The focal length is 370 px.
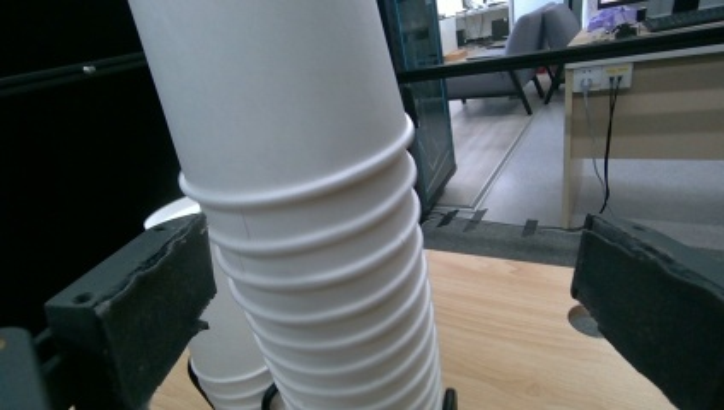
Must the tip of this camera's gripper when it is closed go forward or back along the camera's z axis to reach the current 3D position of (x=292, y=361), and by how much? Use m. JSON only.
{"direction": "forward", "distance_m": 0.038}

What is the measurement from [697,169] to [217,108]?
239.9 cm

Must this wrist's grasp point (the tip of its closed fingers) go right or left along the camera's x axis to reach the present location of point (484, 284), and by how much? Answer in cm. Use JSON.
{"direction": "right", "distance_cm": 14.9}

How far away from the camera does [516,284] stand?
46.2cm

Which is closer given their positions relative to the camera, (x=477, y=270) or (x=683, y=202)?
(x=477, y=270)

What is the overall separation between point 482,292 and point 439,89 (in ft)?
5.76

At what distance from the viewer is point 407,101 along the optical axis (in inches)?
62.30

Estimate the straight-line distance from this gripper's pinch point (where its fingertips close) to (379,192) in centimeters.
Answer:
1.7

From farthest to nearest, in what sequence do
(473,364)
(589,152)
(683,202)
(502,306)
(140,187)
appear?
(683,202) → (589,152) → (140,187) → (502,306) → (473,364)

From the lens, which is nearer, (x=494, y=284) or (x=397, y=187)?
(x=397, y=187)

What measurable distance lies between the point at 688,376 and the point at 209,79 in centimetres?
12.5

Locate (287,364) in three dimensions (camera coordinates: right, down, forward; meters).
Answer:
(-0.030, 0.066, 0.153)

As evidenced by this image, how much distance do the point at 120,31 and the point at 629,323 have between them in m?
1.30

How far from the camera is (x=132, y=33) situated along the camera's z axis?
3.456 feet

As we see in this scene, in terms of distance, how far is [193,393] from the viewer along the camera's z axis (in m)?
0.42

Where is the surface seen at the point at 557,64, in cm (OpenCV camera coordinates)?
(54.2, -38.8, 101.7)

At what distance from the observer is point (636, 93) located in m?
1.26

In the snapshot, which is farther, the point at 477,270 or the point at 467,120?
the point at 467,120

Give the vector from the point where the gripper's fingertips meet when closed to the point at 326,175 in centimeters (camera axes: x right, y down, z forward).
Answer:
(-1.9, -1.6, 0.3)

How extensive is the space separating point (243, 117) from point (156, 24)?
35 mm

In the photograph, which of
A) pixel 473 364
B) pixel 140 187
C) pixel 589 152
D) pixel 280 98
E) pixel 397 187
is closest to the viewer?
pixel 280 98

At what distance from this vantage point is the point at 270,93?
105 millimetres

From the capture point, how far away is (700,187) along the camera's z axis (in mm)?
1680

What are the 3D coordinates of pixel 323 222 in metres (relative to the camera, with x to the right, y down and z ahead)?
(-0.012, 0.006, 0.121)

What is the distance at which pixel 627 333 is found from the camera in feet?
0.24

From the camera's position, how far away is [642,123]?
1.29 m

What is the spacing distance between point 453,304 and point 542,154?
2.21 m
